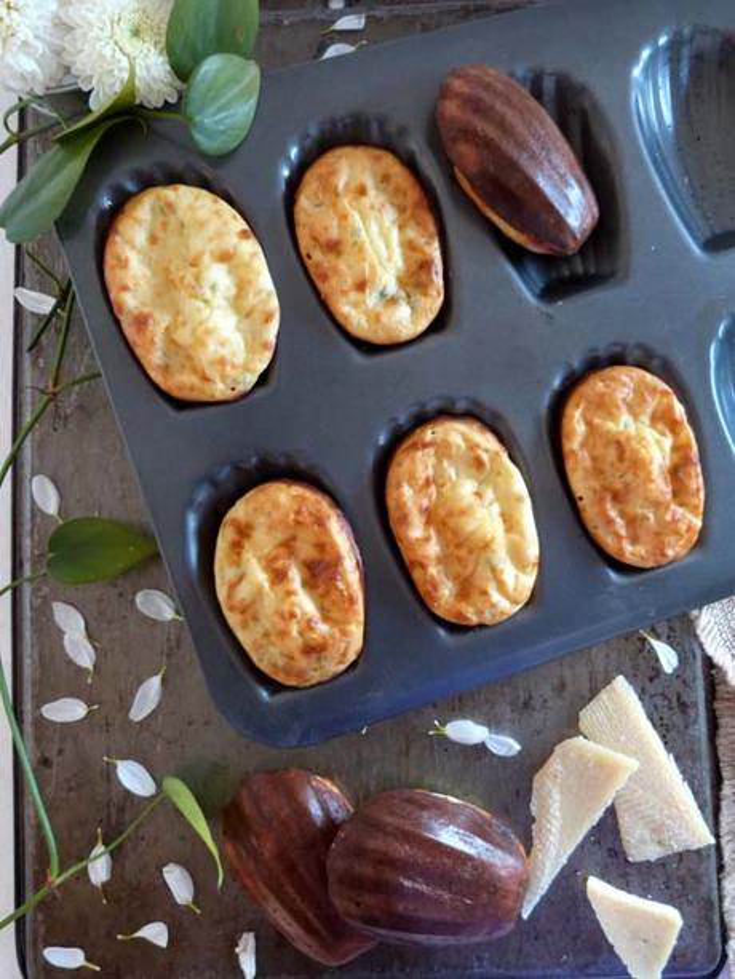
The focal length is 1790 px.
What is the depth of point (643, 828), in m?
0.609
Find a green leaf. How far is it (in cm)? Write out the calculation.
Position in the image: (192, 816)
Edges: (168, 775), (221, 885)
Size in the image = √((221 - 168)² + (885 - 775)²) = 122 px
Physical size ≈ 3.9 cm
Depth = focal length × physical size / size in the image = 1790 × 3.9 / 122 = 57.2 cm
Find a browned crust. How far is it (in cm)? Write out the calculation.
Position in the image: (190, 293)
Edges: (150, 187), (232, 400)
Size in the image = √((232 - 150)² + (400 - 187)²) = 228 px
Physical size ≈ 7.2 cm
Depth = focal length × physical size / size in the image = 1790 × 7.2 / 228 = 56.5 cm
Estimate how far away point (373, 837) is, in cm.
57.5
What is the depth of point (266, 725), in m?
0.563
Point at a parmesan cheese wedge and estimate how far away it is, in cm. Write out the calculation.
Position in the image: (652, 783)
Edges: (606, 687), (676, 852)
Size in the image = √((676 - 606)² + (852 - 687)²) = 179 px
Physical size ≈ 6.1 cm
Depth = focal length × physical size / size in the image = 1790 × 6.1 / 179 = 61.0 cm
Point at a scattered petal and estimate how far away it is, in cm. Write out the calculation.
Position in the image: (99, 864)
Edges: (99, 829), (103, 899)
Size in the image = √((103 - 99)² + (899 - 829)²) = 70 px
Physical size ≈ 2.4 cm
Depth = focal length × physical size / size in the image = 1790 × 2.4 / 70 = 61.4 cm
